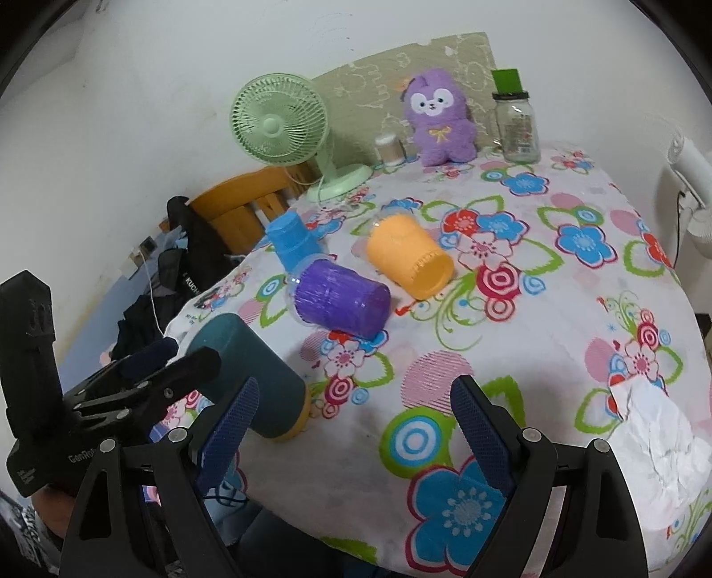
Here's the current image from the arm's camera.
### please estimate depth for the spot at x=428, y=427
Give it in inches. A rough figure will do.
7 inches

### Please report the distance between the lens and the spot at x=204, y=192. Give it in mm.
879 millimetres

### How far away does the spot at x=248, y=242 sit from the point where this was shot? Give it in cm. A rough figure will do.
102 centimetres

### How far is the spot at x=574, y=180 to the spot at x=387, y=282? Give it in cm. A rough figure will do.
37 centimetres

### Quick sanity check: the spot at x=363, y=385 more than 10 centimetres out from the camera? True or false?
true

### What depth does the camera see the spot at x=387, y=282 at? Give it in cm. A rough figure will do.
31 centimetres

